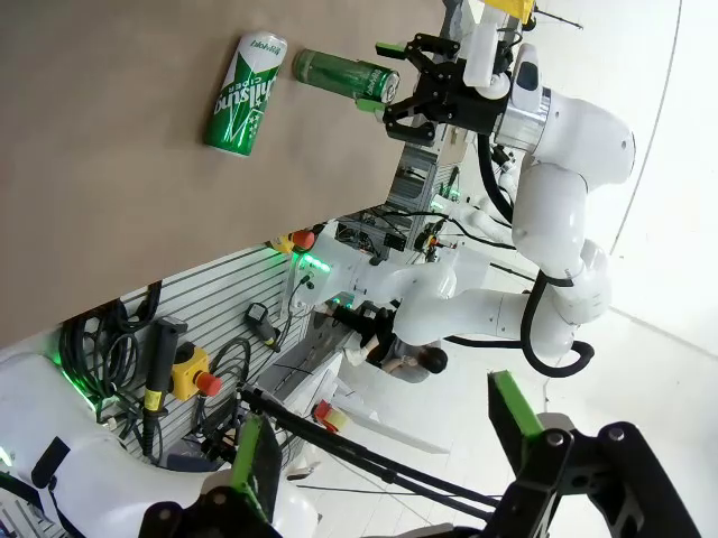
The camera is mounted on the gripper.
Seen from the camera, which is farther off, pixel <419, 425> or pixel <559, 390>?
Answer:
Between pixel <419, 425> and pixel <559, 390>, the greater distance from the camera belongs to pixel <559, 390>.
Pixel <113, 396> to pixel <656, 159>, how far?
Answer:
A straight line from pixel <113, 396> to pixel <656, 159> would be 15.3 feet long.
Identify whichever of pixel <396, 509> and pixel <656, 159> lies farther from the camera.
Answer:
Ranking pixel <396, 509> and pixel <656, 159> by depth, the farther comes out as pixel <656, 159>.
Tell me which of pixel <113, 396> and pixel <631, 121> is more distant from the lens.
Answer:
Comparing pixel <113, 396> with pixel <631, 121>, the object at greater depth is pixel <631, 121>.
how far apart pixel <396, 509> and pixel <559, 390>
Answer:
The segment joining pixel <396, 509> and pixel <559, 390> has a length of 9.2 feet.
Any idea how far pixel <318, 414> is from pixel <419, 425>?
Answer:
A straight line from pixel <318, 414> to pixel <419, 425> would be 8.3 feet long.
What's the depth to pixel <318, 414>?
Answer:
The distance from the camera to pixel <318, 414> is 4.3 feet.
